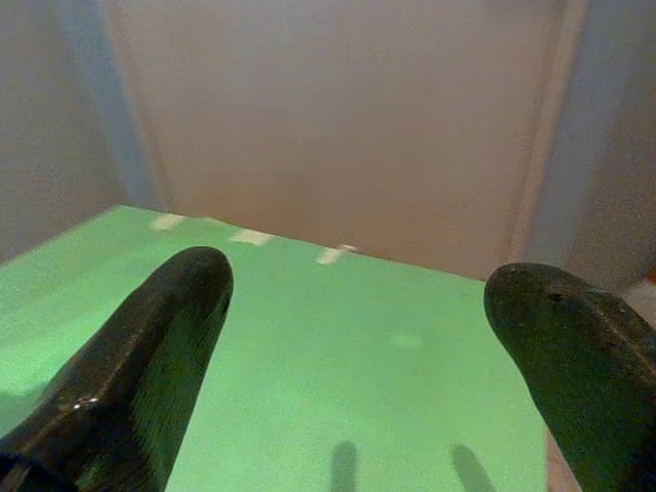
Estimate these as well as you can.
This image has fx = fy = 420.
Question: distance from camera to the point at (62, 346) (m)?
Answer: Looks like 0.353 meters.

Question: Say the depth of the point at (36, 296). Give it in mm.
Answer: Roughly 411 millimeters.

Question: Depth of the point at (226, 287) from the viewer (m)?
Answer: Looks like 0.097 meters.

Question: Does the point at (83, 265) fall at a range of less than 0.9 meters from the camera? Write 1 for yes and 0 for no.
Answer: 1

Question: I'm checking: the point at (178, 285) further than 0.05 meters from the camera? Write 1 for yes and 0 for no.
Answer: 1

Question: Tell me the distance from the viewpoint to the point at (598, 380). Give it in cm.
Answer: The point at (598, 380) sits about 6.7 centimeters away.

